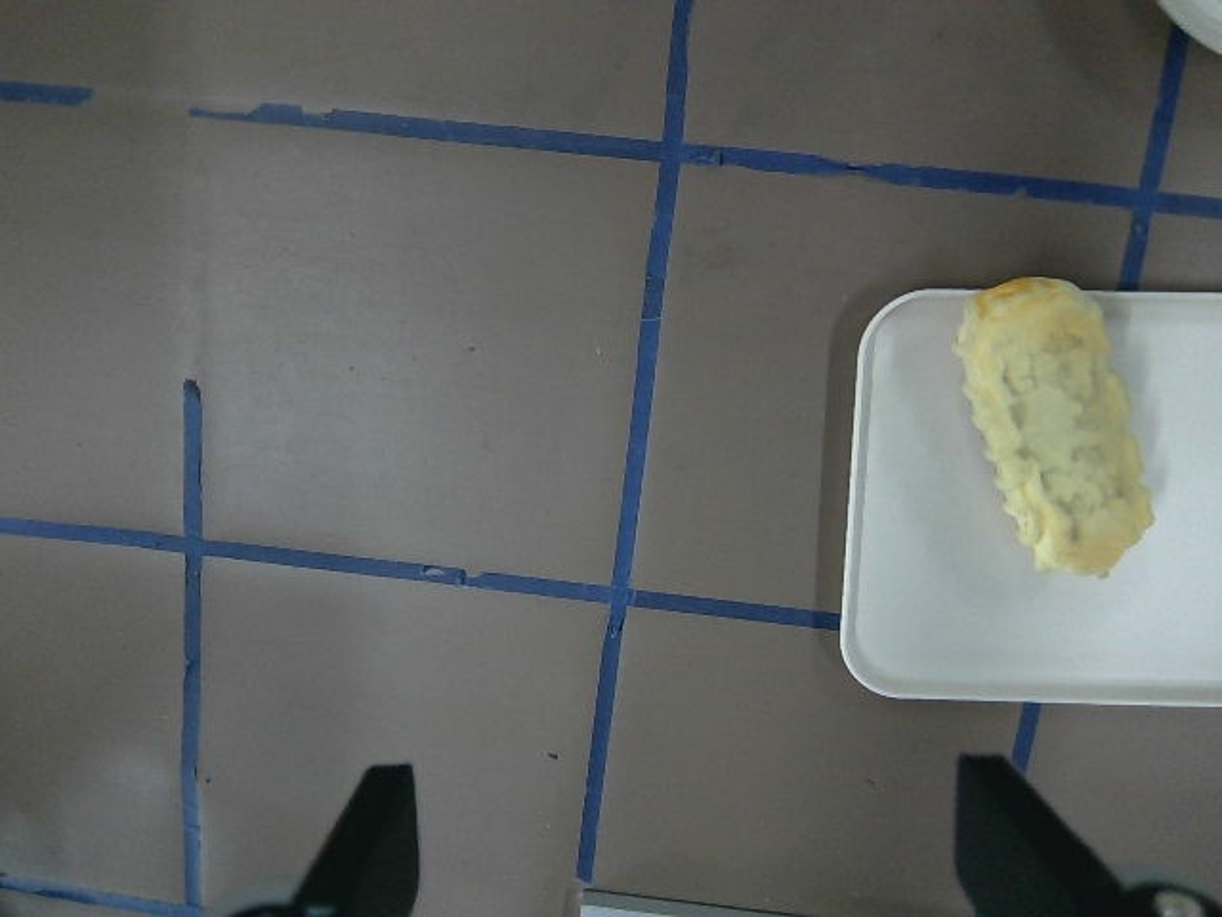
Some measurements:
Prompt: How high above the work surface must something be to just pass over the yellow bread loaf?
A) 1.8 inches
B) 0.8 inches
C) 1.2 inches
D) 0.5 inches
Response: A)

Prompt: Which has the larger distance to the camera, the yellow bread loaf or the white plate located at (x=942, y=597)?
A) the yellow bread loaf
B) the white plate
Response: B)

